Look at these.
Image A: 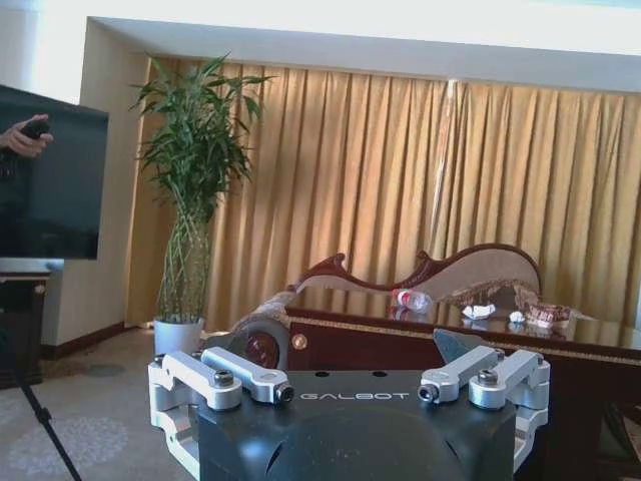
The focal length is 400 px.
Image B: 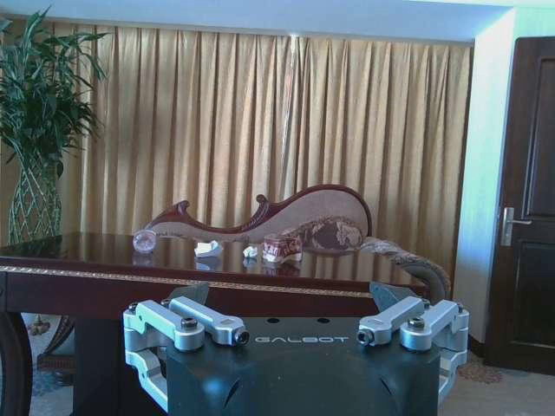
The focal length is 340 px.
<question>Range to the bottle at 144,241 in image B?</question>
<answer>0.99 meters</answer>
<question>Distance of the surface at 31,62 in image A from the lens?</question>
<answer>2.57 meters</answer>
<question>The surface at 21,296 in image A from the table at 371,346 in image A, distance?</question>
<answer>2.06 meters</answer>
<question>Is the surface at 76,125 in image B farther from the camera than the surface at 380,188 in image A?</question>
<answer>No</answer>
